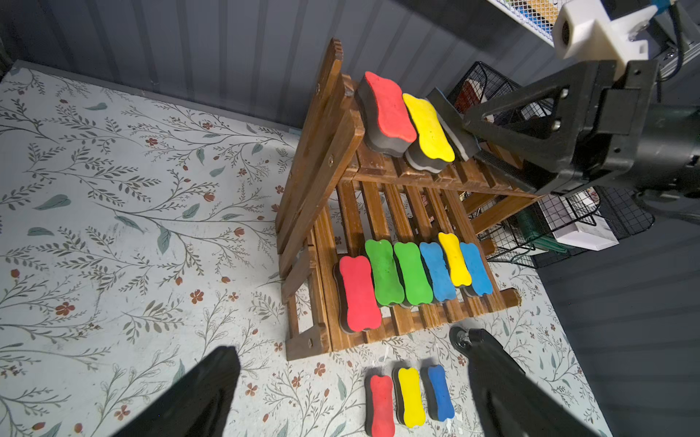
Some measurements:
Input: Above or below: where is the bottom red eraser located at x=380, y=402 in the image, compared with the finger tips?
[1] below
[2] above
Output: 1
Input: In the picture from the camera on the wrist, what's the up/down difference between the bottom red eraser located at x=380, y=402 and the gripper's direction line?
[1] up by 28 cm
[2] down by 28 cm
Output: 2
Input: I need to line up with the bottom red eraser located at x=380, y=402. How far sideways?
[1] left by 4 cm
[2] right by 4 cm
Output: 2
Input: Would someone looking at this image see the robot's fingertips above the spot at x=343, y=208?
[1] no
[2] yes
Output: 1
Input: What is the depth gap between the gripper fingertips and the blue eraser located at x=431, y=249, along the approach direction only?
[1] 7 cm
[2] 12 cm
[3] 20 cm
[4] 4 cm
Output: 3
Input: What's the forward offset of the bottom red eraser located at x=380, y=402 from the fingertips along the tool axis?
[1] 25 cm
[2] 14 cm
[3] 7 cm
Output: 2
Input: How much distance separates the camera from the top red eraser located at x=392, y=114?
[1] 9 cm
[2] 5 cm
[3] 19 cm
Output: 3
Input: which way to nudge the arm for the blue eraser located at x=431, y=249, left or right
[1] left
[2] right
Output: 2
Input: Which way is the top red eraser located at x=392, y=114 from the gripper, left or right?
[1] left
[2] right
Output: 2
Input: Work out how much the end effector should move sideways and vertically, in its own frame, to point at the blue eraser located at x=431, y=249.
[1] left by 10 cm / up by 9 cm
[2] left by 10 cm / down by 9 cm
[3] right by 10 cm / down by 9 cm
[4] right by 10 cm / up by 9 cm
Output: 3
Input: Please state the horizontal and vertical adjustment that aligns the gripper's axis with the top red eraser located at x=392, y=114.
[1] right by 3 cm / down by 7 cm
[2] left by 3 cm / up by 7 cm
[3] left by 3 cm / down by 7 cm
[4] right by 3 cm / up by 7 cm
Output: 4
